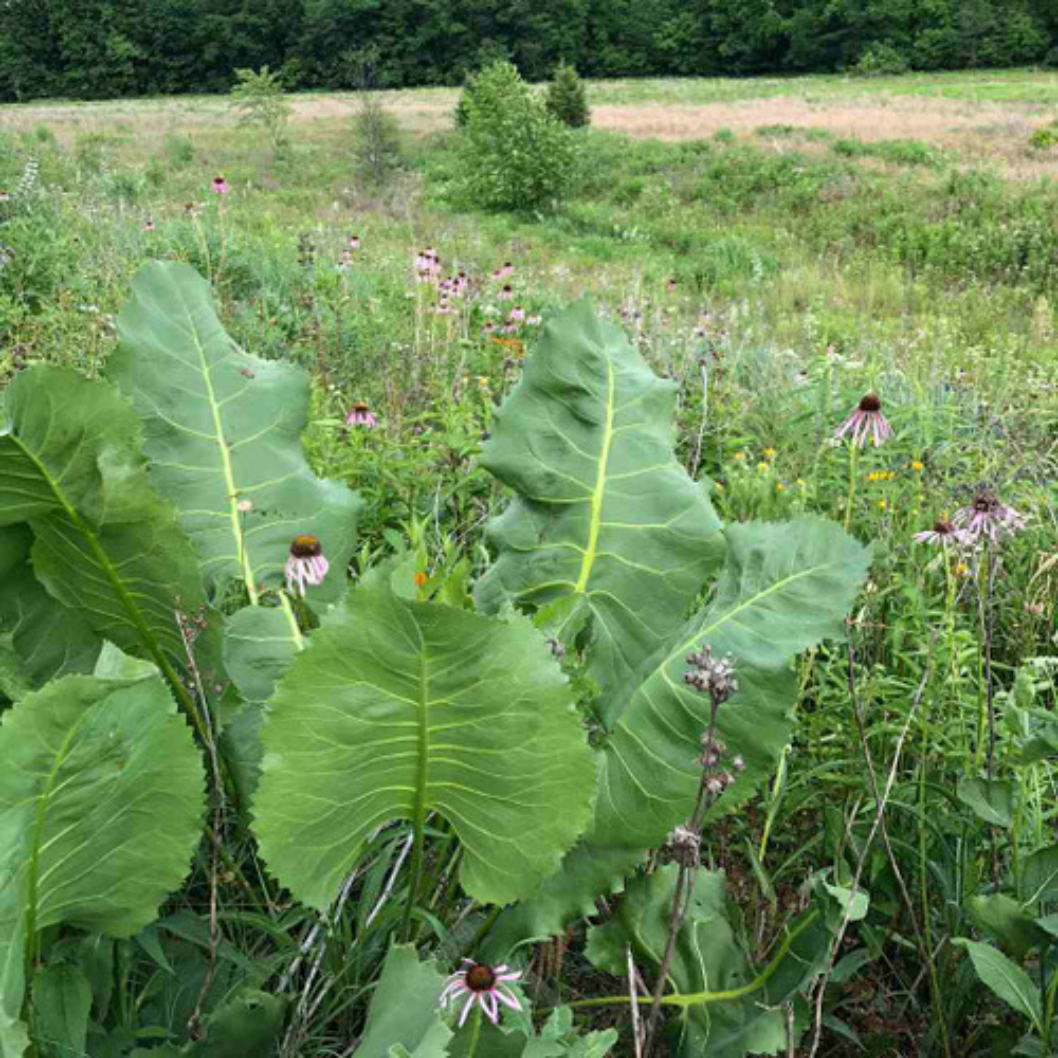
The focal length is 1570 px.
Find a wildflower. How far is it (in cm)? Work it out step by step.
Location: (481, 989)
Edge pixels: (441, 993), (508, 989)
Size in pixels = √((508 − 441)² + (993 − 989)²) = 67 px
True size ≈ 6.1 cm
Distance from the camera = focal length × true size ÷ size in pixels = 1570 × 6.1 ÷ 67 = 142.9 cm
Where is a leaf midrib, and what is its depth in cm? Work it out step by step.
Location: (223, 460)
Edge pixels: (183, 293), (254, 604)
Size in pixels = √((254 − 183)² + (604 − 293)²) = 319 px
True size ≈ 39.0 cm
Distance from the camera = focal length × true size ÷ size in pixels = 1570 × 39.0 ÷ 319 = 191.9 cm
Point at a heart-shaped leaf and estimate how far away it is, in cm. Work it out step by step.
Location: (422, 745)
Edge pixels: (265, 745), (587, 745)
Size in pixels = 587 − 265 = 322 px
True size ≈ 30.5 cm
Distance from the camera = focal length × true size ÷ size in pixels = 1570 × 30.5 ÷ 322 = 148.7 cm
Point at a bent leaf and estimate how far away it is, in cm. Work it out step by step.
Location: (599, 496)
Edge pixels: (566, 314), (629, 678)
Size in pixels = √((629 − 566)² + (678 − 314)²) = 369 px
True size ≈ 44.5 cm
Distance from the camera = focal length × true size ÷ size in pixels = 1570 × 44.5 ÷ 369 = 189.3 cm
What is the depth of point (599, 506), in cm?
189.1
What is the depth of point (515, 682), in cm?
145.8
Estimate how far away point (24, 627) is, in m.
1.767
